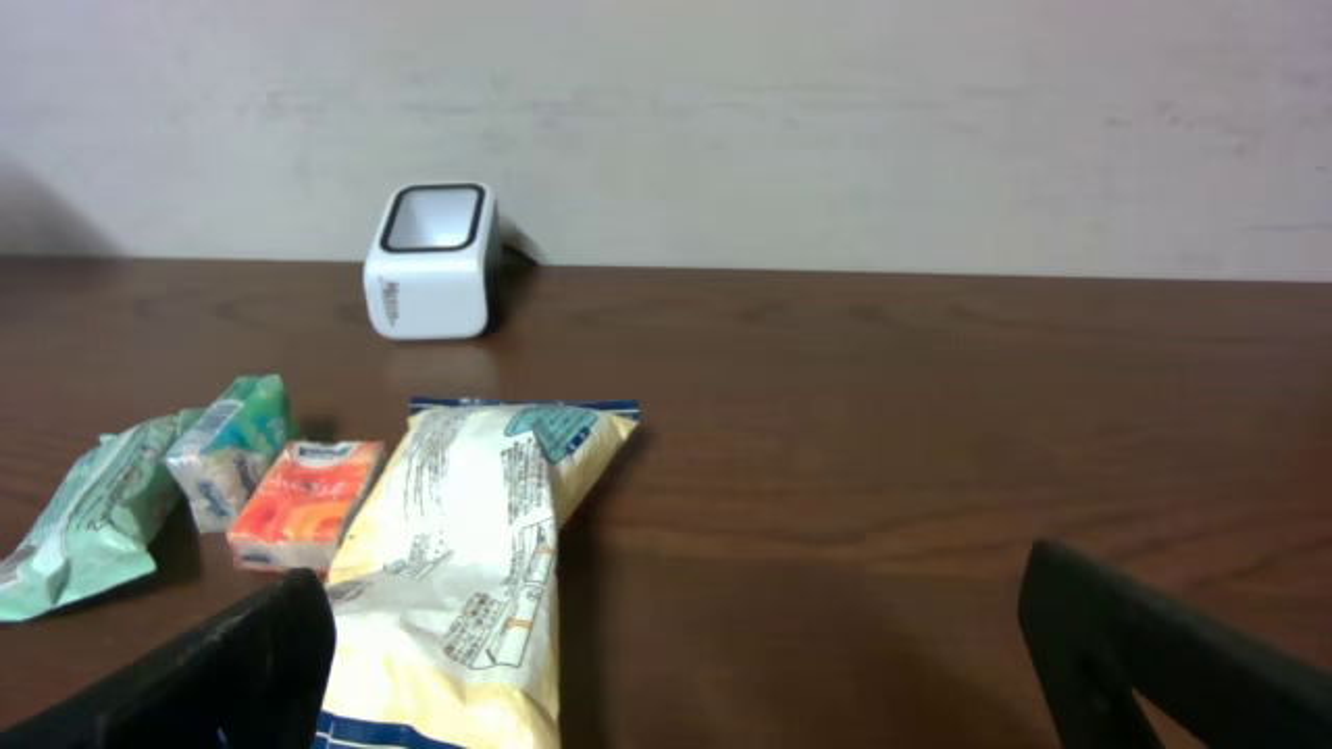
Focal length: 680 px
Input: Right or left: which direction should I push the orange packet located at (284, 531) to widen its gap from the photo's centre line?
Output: Left
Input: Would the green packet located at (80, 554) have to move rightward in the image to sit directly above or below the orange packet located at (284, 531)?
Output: Yes
